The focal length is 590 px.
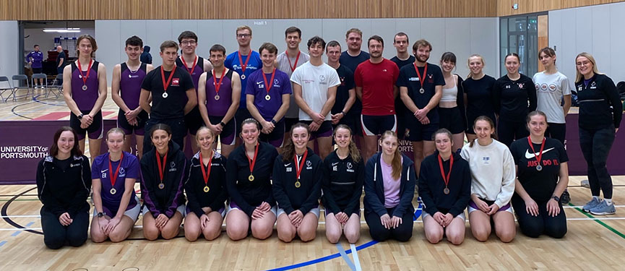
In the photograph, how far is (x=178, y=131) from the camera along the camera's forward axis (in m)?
6.30

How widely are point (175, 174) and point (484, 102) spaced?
11.5 ft

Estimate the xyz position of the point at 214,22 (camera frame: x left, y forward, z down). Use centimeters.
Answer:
(359, 2181, -415)

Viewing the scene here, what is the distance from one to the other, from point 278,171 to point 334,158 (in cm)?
54

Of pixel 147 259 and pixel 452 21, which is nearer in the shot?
pixel 147 259

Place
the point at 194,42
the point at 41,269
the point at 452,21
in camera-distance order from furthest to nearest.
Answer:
the point at 452,21 → the point at 194,42 → the point at 41,269

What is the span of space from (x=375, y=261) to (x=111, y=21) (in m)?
19.9

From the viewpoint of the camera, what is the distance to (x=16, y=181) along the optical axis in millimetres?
7648

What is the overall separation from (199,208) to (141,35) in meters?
17.9

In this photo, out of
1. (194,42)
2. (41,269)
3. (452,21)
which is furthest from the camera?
(452,21)

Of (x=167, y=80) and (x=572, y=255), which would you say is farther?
(x=167, y=80)

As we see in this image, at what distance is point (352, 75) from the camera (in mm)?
6719

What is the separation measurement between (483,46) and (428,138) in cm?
1683

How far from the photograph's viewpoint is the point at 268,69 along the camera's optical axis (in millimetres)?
6391

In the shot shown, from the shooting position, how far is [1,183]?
25.1 feet

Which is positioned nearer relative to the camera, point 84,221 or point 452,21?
point 84,221

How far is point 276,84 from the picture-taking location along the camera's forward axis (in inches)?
251

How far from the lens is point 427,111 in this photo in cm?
650

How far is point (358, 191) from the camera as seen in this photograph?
5.48 meters

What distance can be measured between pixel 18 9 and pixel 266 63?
20.0m

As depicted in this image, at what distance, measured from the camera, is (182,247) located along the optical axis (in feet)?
16.9

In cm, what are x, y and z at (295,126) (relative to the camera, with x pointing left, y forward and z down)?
(15, 549, -8)

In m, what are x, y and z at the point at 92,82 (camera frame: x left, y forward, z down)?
(2.46, 6.61, -0.60)
